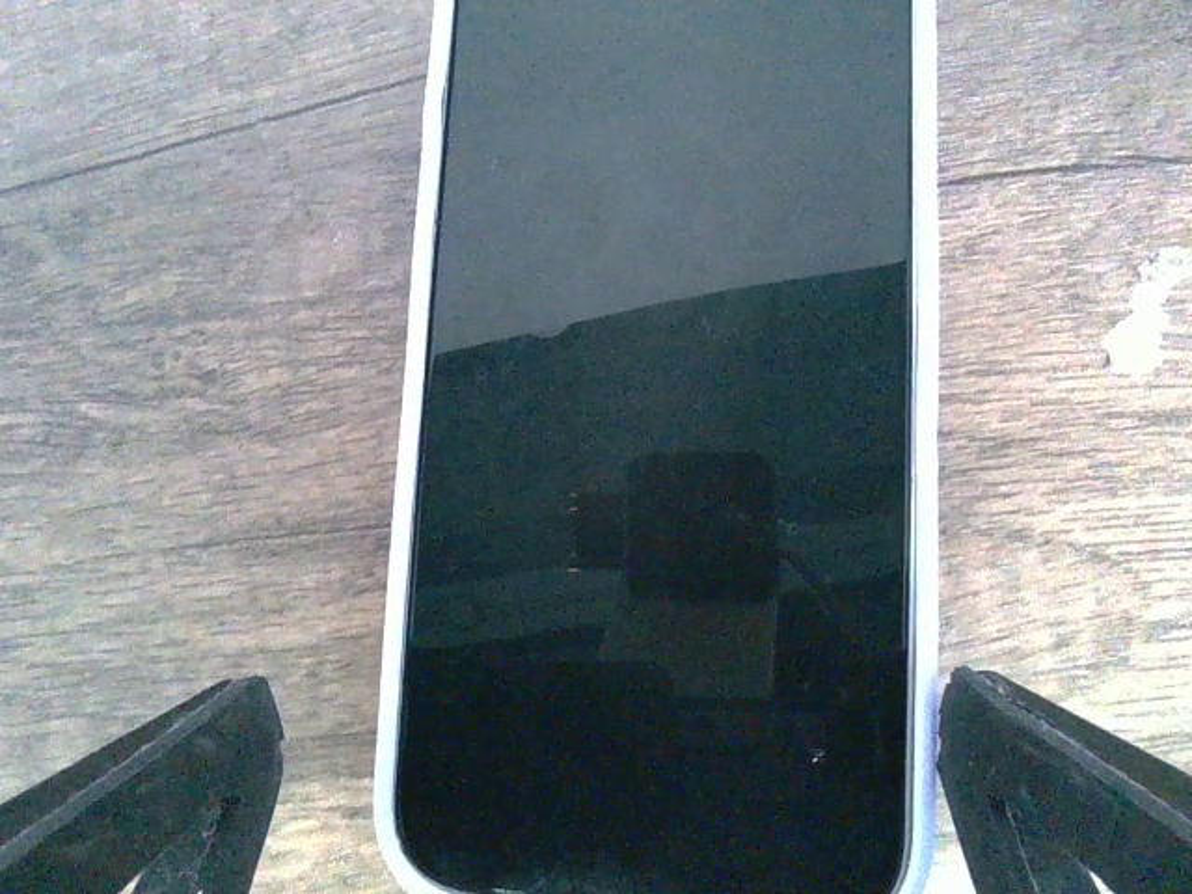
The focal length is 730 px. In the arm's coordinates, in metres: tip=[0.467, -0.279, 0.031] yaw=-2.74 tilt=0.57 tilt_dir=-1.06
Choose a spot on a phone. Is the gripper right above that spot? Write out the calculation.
Phone: pixel (660, 662)
Spot straight below the gripper: (611, 708)
Gap right in the picture ≈ 0.007 m
Gap up in the picture ≈ 0.007 m
Picture right, in the arm's axes = (cos(yaw), sin(yaw)) = (cos(-2.74), sin(-2.74)) = (-0.920, -0.391)
Picture up, in the arm's axes = (-sin(yaw), cos(yaw)) = (0.391, -0.920)
Move = gap right × picture right + gap up × picture up = 0.007 × (-0.920, -0.391) + 0.007 × (0.391, -0.920) = (-0.004, -0.009) m
Target = tip + move = (0.467, -0.279) + (-0.004, -0.009) = (0.463, -0.288) m
Distance to move = √((-0.004)² + (-0.009)²) = 0.010 m
Lined up (within 0.02 m)? 0.010 < 0.02, so yes
